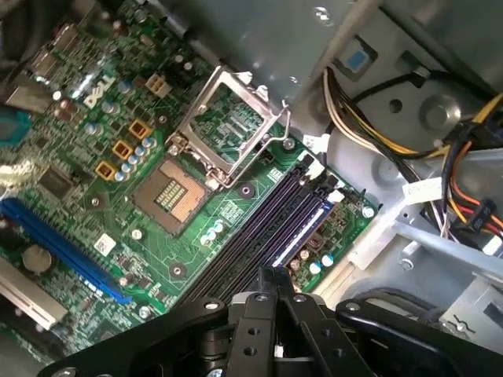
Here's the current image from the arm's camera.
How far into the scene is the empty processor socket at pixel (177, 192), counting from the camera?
214 millimetres
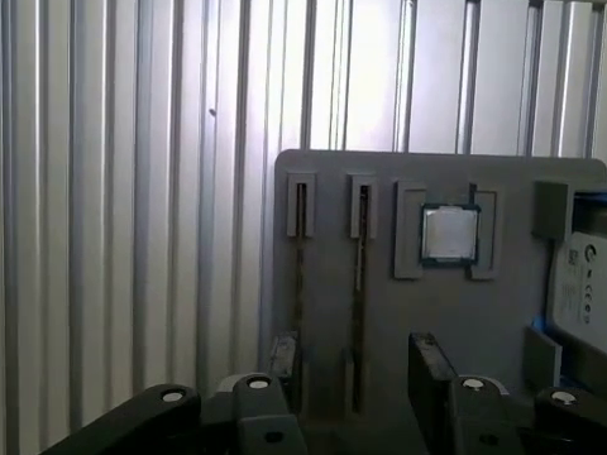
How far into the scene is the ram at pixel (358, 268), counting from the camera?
302 millimetres
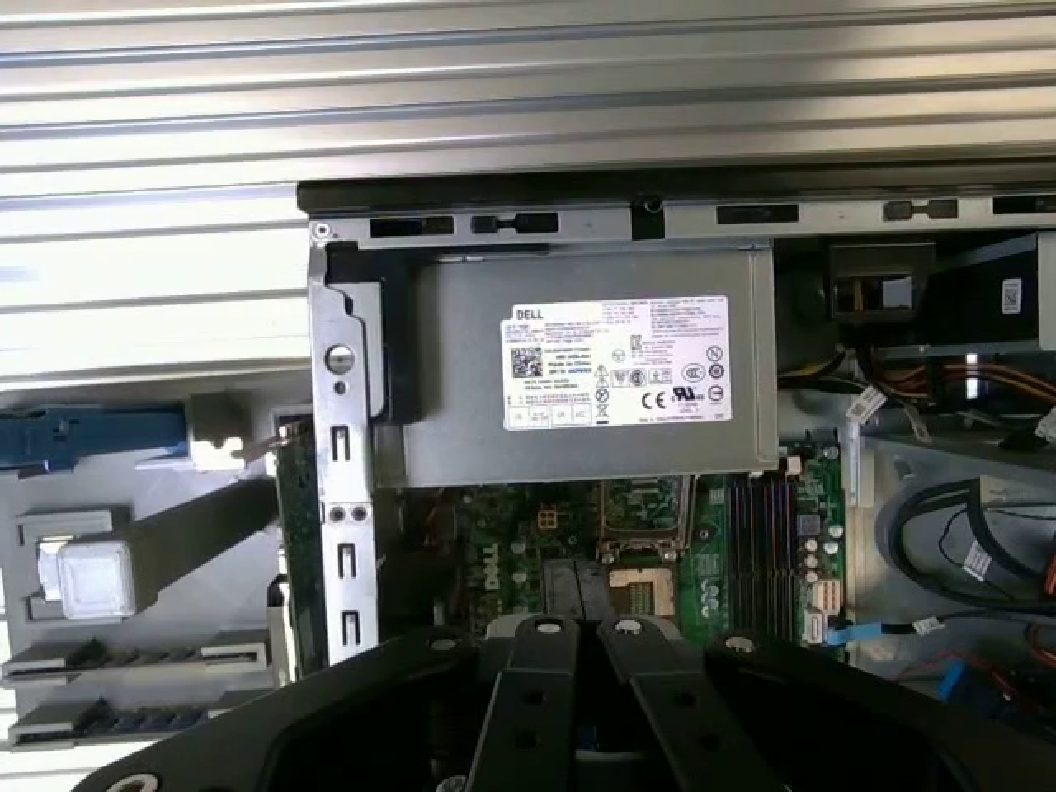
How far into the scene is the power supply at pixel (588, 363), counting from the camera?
223 millimetres
